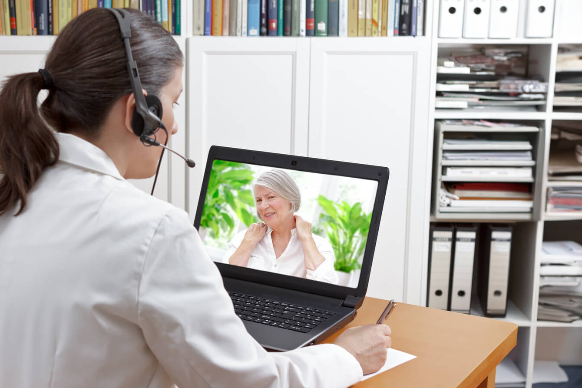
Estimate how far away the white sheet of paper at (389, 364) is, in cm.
117.8
